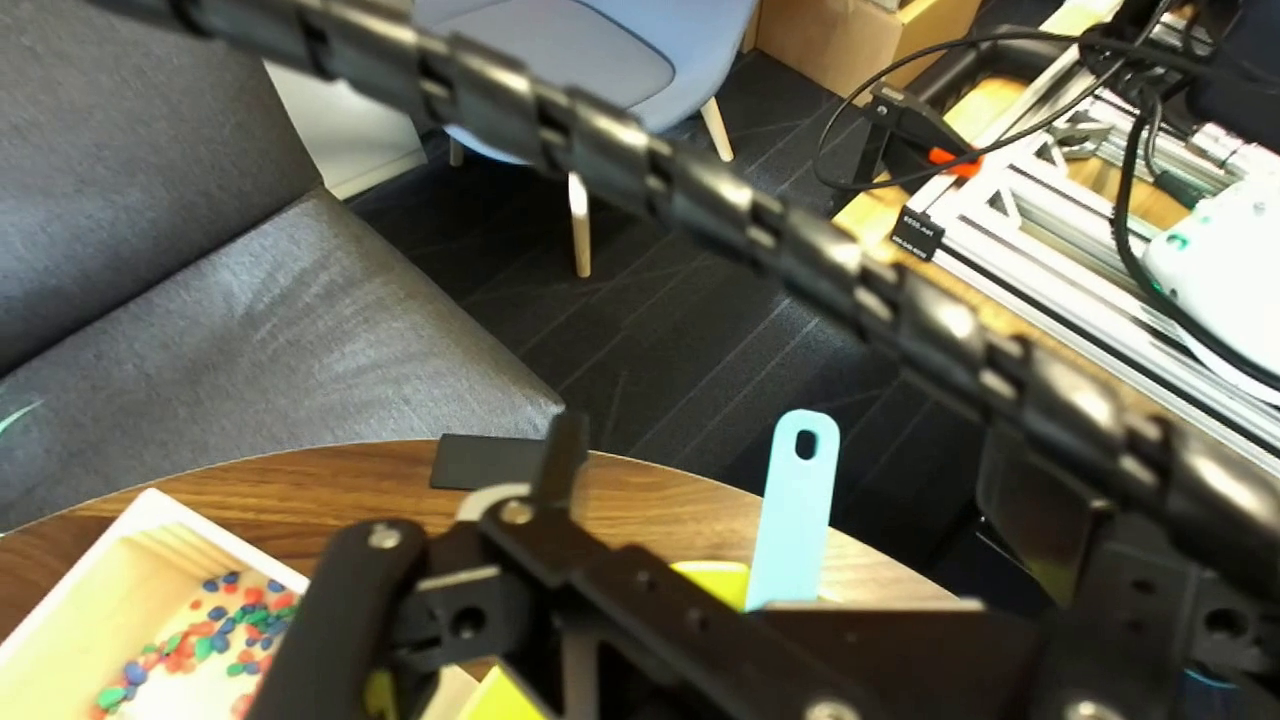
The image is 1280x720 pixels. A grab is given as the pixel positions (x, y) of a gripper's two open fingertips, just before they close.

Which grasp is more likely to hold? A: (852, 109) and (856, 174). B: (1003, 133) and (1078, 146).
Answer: B

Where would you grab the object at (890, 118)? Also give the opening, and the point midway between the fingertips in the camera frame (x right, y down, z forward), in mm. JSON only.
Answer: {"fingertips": [[991, 138], [1080, 149]], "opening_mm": 68, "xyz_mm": [308, -173, 579]}

